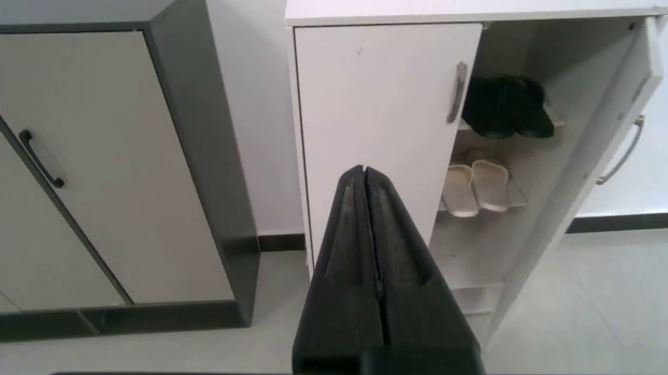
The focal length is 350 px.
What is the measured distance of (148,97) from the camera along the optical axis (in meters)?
0.47

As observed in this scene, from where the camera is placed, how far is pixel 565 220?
0.62 metres

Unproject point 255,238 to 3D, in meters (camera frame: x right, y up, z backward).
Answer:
(-0.221, -0.143, -0.986)

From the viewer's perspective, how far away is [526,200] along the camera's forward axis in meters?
0.72

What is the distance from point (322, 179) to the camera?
0.57m

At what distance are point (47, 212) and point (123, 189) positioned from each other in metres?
0.14

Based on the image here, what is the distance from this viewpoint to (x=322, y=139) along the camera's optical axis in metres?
0.52

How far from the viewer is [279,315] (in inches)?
34.98

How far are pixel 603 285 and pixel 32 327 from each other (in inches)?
57.29

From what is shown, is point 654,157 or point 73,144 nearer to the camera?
point 73,144

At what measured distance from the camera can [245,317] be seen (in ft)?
2.74

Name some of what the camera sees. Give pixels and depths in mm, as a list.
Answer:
- cabinet (381, 103): 490 mm
- slippers (510, 104): 610 mm

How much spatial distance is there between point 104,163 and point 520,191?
773mm

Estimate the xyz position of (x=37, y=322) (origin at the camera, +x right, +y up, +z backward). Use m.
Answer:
(-0.690, -0.315, -0.806)

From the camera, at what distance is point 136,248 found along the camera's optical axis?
650 mm

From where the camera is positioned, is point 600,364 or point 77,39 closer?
point 77,39

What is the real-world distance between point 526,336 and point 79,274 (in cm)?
101.0
